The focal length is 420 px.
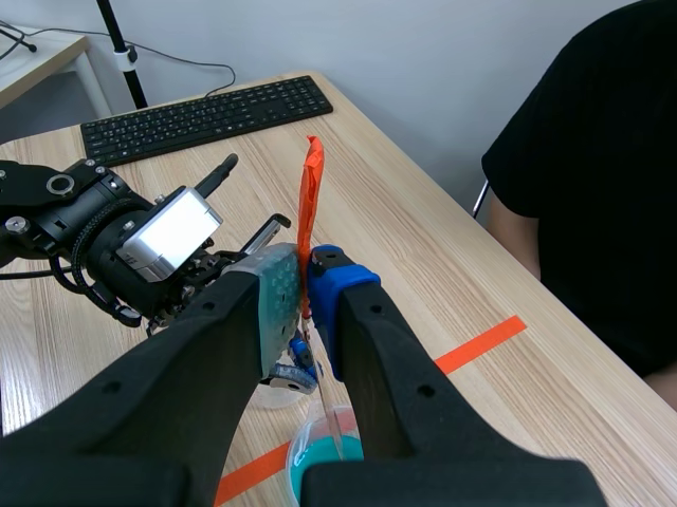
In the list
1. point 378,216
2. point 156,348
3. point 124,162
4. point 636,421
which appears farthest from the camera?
point 124,162

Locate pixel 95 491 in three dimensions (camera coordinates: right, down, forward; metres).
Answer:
(-0.027, 0.026, 0.044)

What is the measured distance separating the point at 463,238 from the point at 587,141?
7.58 inches

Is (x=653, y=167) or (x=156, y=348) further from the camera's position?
(x=653, y=167)

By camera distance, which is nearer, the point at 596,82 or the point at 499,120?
the point at 596,82

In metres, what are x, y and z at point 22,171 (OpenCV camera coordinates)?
(-0.207, -0.052, 0.263)

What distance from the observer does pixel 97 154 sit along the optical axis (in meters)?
0.651

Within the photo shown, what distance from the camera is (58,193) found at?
260mm

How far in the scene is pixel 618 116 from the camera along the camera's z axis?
0.466m

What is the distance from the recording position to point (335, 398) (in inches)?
16.70

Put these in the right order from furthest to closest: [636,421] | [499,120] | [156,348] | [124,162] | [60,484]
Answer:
[499,120] > [124,162] > [636,421] > [156,348] > [60,484]

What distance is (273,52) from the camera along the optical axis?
86.1cm

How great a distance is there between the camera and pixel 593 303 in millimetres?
591

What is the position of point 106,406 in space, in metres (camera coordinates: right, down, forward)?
(-0.035, 0.023, 0.060)

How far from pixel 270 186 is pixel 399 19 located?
0.409m

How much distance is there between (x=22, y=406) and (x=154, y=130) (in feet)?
1.499

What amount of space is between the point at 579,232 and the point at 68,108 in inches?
45.86

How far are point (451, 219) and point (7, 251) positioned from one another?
1.663 feet

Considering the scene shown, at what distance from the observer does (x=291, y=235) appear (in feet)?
1.882

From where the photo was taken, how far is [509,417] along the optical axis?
423 millimetres

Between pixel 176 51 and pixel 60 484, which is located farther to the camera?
pixel 176 51

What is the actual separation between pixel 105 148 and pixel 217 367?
70.5cm

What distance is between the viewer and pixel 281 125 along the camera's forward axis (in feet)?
2.431
